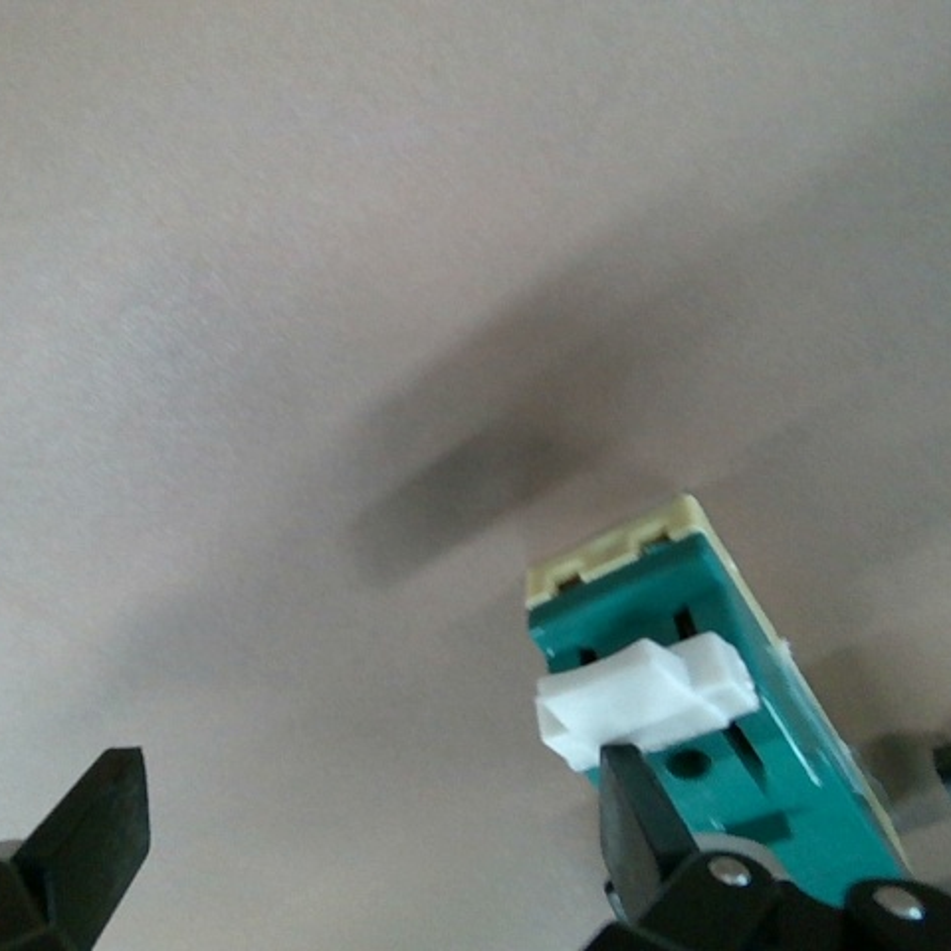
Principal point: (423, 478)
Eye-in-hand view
What translation vector, in centimeters, points from the camera to the lever? Axes: x right, y down, z forward. [4.2, 4.1, 14.2]
Using the camera axes x right, y down, z forward, what are the x, y, z coordinates of the switch in centimeters? [6.6, 5.9, 15.0]
